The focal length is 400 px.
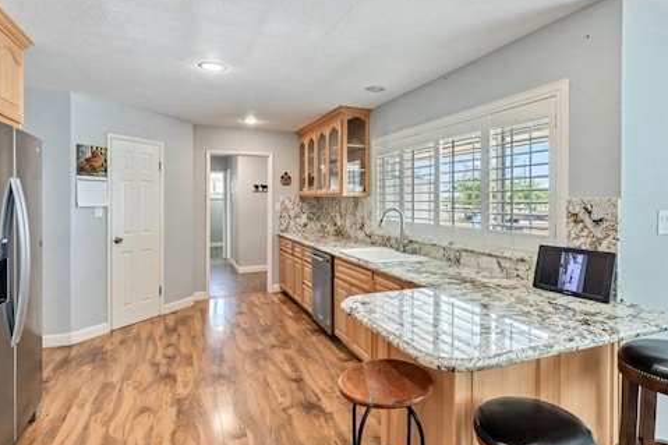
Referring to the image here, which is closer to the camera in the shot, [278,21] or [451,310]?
[451,310]

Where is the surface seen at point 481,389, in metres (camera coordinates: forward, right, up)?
(1.59, 0.59, -0.66)

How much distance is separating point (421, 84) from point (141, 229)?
344 centimetres

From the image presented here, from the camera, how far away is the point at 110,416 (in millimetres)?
2743

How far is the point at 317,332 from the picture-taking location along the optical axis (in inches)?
167

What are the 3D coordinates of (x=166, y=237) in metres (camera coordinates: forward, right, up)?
(5.15, -2.01, -0.17)

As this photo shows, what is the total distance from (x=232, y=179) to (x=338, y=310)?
520 cm

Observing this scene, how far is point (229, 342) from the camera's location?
4.03 m

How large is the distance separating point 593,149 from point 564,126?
0.70ft

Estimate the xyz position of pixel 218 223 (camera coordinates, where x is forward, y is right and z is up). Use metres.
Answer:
(9.96, -2.72, -0.01)

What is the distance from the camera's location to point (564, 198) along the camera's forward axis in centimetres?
205

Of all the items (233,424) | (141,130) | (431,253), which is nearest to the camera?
(233,424)

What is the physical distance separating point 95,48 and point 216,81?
886 millimetres

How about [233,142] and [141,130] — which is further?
[233,142]

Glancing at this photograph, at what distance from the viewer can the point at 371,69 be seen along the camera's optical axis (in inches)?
116

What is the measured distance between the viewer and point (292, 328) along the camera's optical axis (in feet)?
14.4

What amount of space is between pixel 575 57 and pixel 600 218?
84cm

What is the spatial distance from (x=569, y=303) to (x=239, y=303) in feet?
14.4

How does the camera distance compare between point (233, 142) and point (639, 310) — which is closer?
point (639, 310)

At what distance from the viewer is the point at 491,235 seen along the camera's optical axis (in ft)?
8.50

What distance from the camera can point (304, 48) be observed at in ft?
8.34

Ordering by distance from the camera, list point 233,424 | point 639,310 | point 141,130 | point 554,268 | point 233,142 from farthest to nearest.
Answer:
point 233,142, point 141,130, point 233,424, point 554,268, point 639,310

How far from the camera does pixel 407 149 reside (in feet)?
11.8
